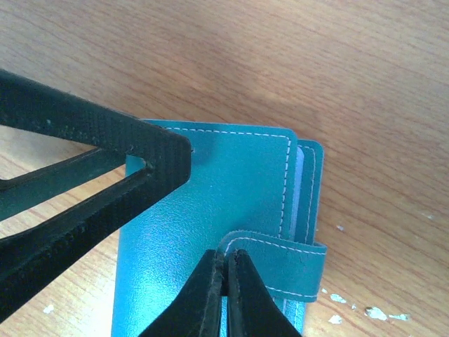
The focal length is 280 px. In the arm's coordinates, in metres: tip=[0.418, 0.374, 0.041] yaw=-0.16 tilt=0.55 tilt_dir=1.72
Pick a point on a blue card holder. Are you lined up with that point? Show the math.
Blue card holder: at (250, 196)
Where the gripper would land: (239, 242)
Offset right in the picture ≈ 0.008 m
Offset up in the picture ≈ 0.022 m
Picture right, in the arm's axes = (cos(yaw), sin(yaw)) = (cos(-0.16), sin(-0.16)) = (0.987, -0.159)
Picture up, in the arm's axes = (-sin(yaw), cos(yaw)) = (0.159, 0.987)
Move = offset right * picture right + offset up * picture up = 0.008 * (0.987, -0.159) + 0.022 * (0.159, 0.987) = (0.011, 0.020) m
Goal = tip + move = (0.418, 0.374) + (0.011, 0.020) = (0.429, 0.394) m
Distance to move = sqrt(0.011^2 + 0.020^2) = 0.023 m
Lined up (within 0.02 m)? 0.023 >= 0.02, so no
